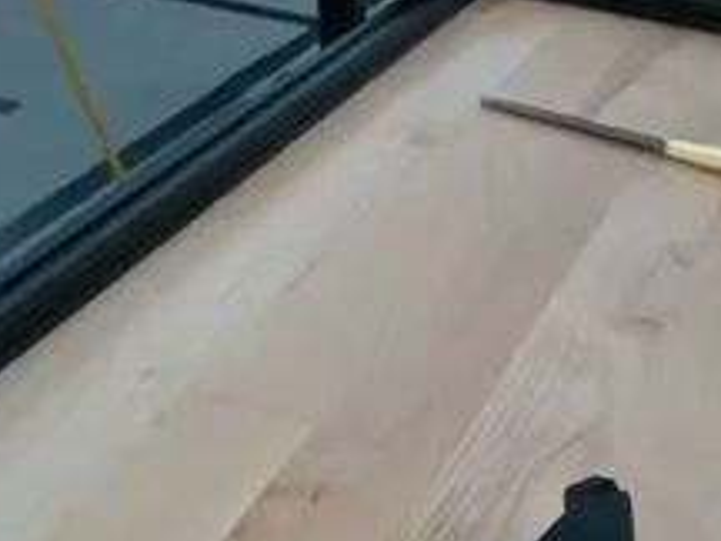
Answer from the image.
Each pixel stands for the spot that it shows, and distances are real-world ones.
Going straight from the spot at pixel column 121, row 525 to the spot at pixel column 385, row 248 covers seventeen centimetres.
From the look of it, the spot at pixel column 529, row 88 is fifty-nine centimetres from the camera.
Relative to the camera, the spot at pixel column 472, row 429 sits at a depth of thirty-seven centimetres.
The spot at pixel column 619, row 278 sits forty-four centimetres from the camera.
